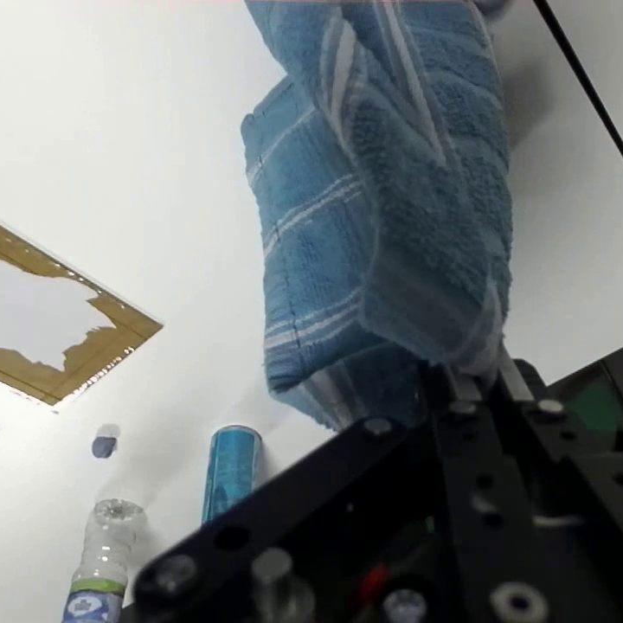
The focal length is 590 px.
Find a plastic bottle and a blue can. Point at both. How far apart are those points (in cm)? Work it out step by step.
Plastic bottle: pixel (117, 520), depth ≈ 86.8 cm
Blue can: pixel (236, 439), depth ≈ 76.9 cm
Difference across the image ≈ 24.0 cm
Depth difference = 86.8 − 76.9 = 9.9 cm
Total distance = √(difference across the image² + depth difference²) = √(24.0² + 9.9²) = 26.0 cm
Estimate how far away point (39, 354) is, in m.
0.667
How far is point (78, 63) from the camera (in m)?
0.463
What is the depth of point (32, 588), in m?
1.050
